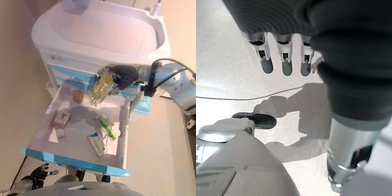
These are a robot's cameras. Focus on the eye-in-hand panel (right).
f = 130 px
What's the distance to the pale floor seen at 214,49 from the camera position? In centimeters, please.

58.2 centimeters.

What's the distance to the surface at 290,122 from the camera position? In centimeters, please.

64.5 centimeters.

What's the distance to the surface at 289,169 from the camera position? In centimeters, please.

62.7 centimeters.

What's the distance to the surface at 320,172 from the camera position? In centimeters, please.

66.5 centimeters.

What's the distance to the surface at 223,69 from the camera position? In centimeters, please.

58.5 centimeters.

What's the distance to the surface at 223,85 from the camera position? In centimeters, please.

57.9 centimeters.

